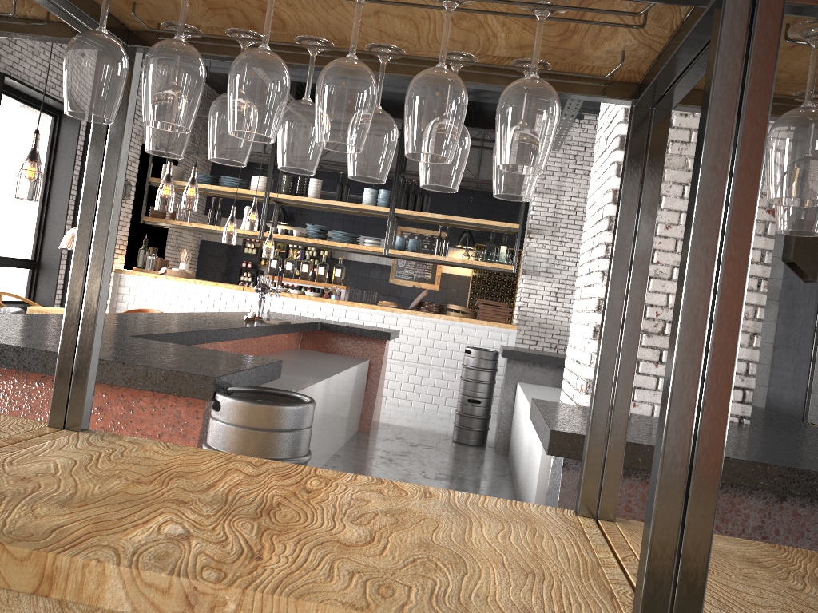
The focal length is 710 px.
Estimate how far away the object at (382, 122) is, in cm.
143.9
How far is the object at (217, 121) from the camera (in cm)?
146.9
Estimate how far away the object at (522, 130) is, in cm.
140.9
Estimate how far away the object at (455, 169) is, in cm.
142.4
